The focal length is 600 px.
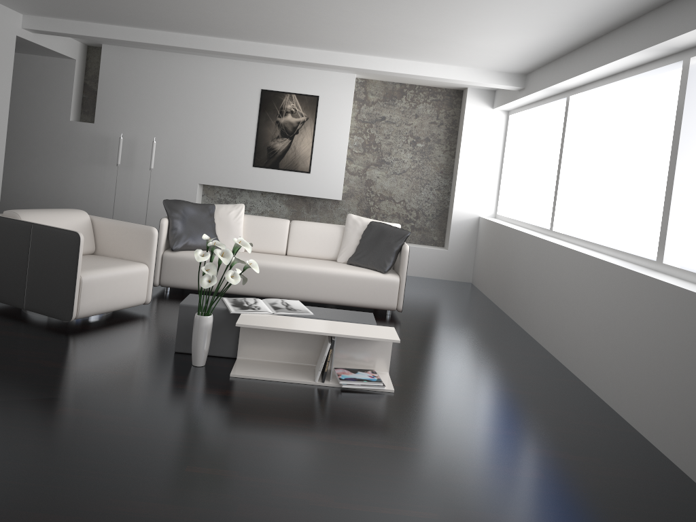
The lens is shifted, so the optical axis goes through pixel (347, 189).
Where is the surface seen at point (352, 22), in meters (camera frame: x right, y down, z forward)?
(0.04, -1.39, 5.00)

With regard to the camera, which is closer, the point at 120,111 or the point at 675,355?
the point at 675,355

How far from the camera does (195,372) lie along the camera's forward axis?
11.4 ft

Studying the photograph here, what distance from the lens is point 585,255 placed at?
4.36 metres

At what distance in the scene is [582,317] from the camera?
169 inches

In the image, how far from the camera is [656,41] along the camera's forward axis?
3.69 m

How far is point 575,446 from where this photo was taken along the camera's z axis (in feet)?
10.1

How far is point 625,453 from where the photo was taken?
121 inches

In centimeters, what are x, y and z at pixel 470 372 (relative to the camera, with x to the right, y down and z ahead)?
(83, 125, 408)

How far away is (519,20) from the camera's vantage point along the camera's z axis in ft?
14.3

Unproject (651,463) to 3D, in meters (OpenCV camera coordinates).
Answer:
(1.51, 1.37, 2.98)

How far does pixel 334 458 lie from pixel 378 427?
1.42 feet

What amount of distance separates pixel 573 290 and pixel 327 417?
2328mm

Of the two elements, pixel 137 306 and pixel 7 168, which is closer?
pixel 137 306

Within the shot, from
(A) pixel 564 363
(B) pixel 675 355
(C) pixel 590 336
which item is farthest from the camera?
(A) pixel 564 363

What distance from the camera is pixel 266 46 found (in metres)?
6.34

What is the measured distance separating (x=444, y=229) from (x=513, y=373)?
3931 mm

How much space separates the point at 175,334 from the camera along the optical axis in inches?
164

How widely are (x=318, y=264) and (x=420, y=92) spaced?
11.1 ft

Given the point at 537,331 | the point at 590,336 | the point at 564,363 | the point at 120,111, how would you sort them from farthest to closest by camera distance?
1. the point at 120,111
2. the point at 537,331
3. the point at 564,363
4. the point at 590,336

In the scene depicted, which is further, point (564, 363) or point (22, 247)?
point (564, 363)

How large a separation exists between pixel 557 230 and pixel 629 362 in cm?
220

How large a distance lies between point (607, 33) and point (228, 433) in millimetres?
3751
